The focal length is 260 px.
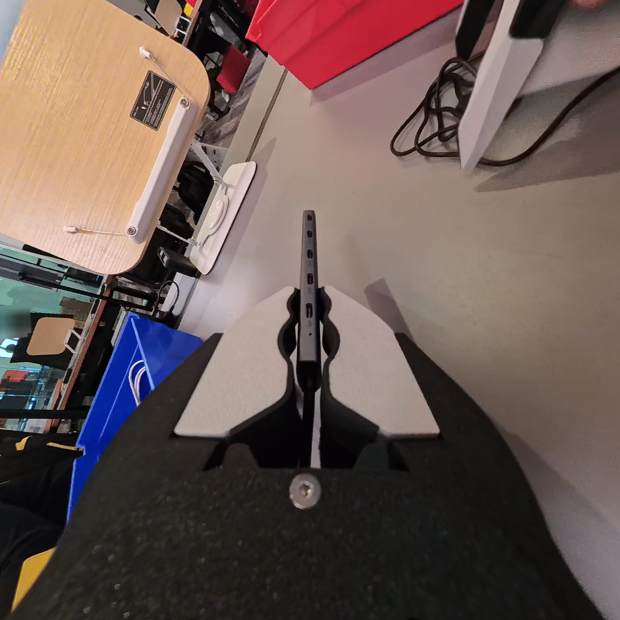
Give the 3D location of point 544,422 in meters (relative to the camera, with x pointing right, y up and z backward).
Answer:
(0.107, -0.051, -0.118)

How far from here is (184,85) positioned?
37.1cm

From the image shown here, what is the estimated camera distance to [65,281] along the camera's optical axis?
113.10 inches

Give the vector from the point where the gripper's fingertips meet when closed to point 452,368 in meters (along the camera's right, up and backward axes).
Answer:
(0.085, -0.044, -0.008)

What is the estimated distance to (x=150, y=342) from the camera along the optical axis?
0.297 meters

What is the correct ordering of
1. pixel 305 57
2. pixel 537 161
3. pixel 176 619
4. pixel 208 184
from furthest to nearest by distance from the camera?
pixel 208 184 > pixel 305 57 > pixel 537 161 > pixel 176 619

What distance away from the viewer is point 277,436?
74mm

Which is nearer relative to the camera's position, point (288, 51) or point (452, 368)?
point (452, 368)

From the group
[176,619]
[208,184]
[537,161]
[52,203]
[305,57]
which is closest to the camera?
[176,619]

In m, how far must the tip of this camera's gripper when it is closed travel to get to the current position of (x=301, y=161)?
0.283

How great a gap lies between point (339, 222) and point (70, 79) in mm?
424

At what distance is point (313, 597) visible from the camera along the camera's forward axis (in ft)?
0.123

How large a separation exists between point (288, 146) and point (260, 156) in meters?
0.098

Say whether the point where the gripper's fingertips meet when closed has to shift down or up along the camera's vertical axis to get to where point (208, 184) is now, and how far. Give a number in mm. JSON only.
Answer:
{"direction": "up", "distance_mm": 925}

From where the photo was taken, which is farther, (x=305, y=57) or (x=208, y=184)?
(x=208, y=184)

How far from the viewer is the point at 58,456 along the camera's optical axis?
101.9 cm

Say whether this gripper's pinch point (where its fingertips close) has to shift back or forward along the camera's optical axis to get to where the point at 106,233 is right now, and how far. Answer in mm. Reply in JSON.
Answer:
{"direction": "forward", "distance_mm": 230}

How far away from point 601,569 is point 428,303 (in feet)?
0.425

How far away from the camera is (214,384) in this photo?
0.245ft

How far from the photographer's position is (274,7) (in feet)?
0.911

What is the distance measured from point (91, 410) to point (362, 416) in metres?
0.471

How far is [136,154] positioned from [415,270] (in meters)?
0.420

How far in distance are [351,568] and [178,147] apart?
1.543 feet

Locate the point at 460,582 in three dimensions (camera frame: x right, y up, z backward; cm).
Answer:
(2.3, -4.1, -3.9)

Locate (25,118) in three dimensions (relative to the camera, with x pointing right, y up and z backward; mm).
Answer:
(-379, 255, -346)

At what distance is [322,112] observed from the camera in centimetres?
34.7

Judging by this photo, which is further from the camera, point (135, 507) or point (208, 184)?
point (208, 184)
